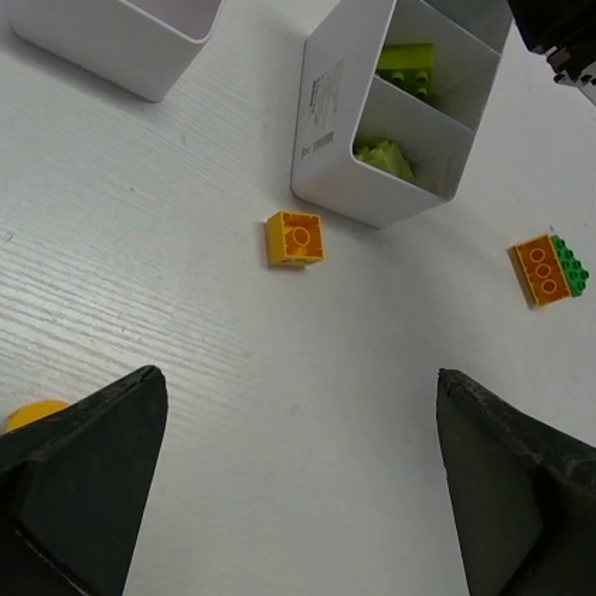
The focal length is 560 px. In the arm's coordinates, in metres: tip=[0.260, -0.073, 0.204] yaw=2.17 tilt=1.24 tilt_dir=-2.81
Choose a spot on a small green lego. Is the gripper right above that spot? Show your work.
Small green lego: at (407, 64)
Where the gripper would land: (97, 422)
Offset right in the image ≈ 0.152 m
Offset up in the image ≈ 0.240 m
Image right, in the arm's axes = (cos(yaw), sin(yaw)) = (cos(2.17), sin(2.17)) = (-0.564, 0.826)
Image up, in the arm's axes = (-sin(yaw), cos(yaw)) = (-0.826, -0.564)
Move = offset right × image right + offset up × image up = 0.152 × (-0.564, 0.826) + 0.240 × (-0.826, -0.564) = (-0.284, -0.010) m
Target = tip + move = (0.260, -0.073) + (-0.284, -0.010) = (-0.024, -0.083) m
Length of the move = √((-0.284)² + (-0.010)²) = 0.284 m
Lined up (within 0.02 m)? 0.284 ≥ 0.02, so no
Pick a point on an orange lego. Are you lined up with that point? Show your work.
Orange lego: at (538, 259)
Where the gripper would land: (97, 422)
Offset right in the image ≈ 0.380 m
Offset up in the image ≈ 0.169 m
Image right, in the arm's axes = (cos(yaw), sin(yaw)) = (cos(2.17), sin(2.17)) = (-0.564, 0.826)
Image up, in the arm's axes = (-sin(yaw), cos(yaw)) = (-0.826, -0.564)
Move = offset right × image right + offset up × image up = 0.380 × (-0.564, 0.826) + 0.169 × (-0.826, -0.564) = (-0.354, 0.219) m
Target = tip + move = (0.260, -0.073) + (-0.354, 0.219) = (-0.094, 0.146) m
Length of the move = √((-0.354)² + 0.219²) = 0.416 m
Lined up (within 0.02 m)? 0.416 ≥ 0.02, so no
